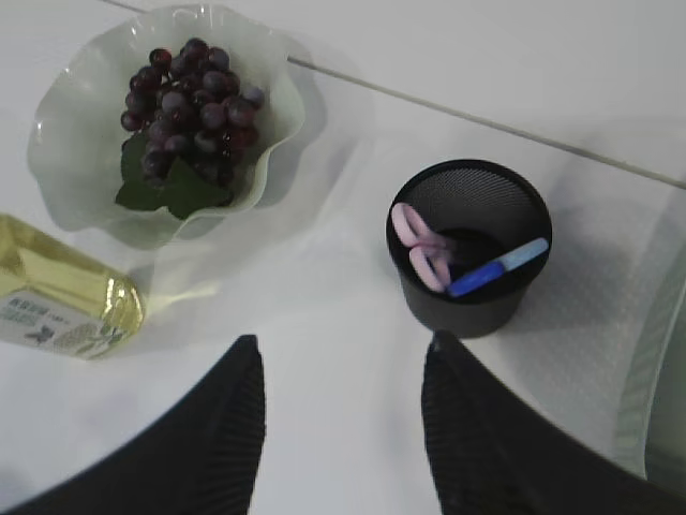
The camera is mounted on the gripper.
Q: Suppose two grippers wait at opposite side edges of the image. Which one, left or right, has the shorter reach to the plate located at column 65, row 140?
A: left
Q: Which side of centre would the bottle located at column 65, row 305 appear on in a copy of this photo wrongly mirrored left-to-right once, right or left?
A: right
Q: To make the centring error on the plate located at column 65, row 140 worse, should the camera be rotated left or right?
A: right
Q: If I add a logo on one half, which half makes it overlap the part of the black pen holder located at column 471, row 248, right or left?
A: right
